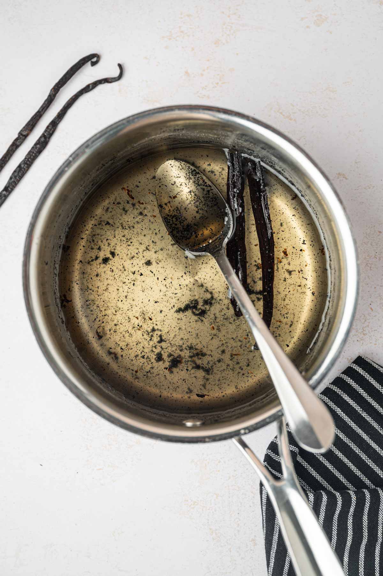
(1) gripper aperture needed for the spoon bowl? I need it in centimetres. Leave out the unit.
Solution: 3.8
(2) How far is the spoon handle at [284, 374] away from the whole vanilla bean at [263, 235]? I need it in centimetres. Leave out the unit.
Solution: 10.4
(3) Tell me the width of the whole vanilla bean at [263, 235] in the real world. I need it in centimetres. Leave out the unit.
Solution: 0.9
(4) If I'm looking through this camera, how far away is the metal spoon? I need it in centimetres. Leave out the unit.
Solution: 30.8
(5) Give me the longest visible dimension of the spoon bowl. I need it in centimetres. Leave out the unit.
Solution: 6.0
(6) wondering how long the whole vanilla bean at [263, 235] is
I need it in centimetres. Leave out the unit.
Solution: 10.0
